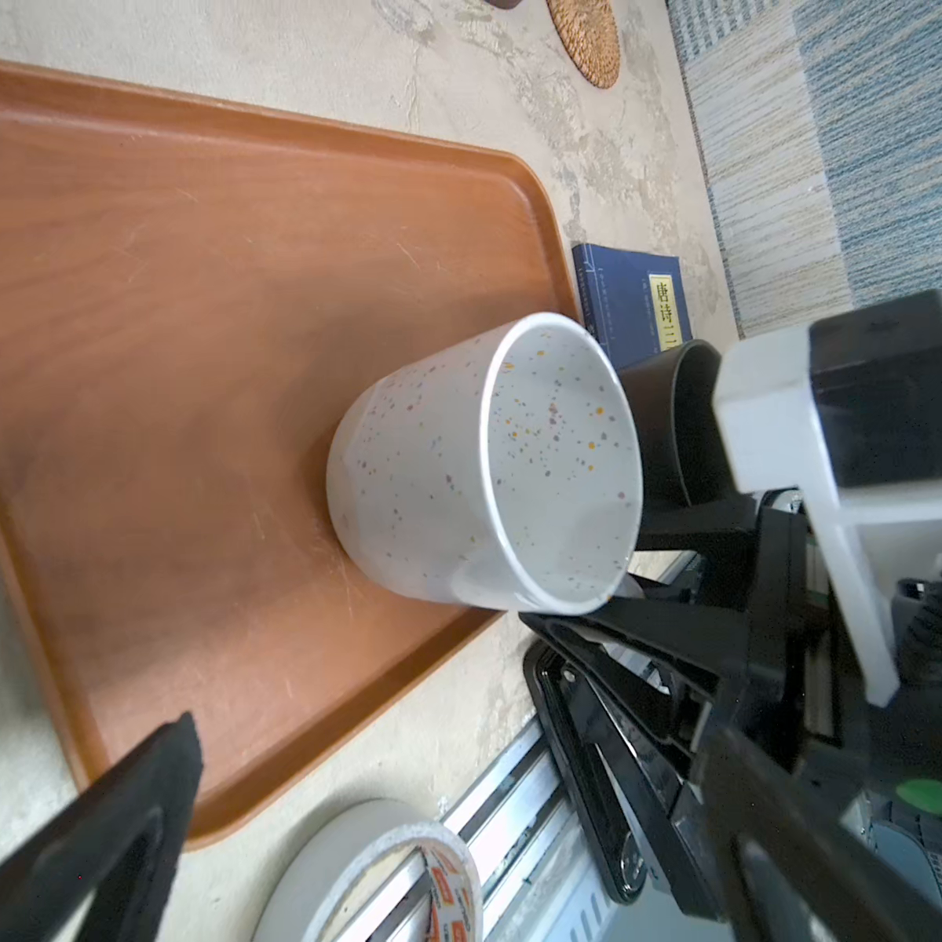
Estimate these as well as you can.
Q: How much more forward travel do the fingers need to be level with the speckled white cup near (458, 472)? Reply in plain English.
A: Along the gripper's pointing direction, the speckled white cup near (458, 472) lies ahead of the fingertips by 6.7 cm.
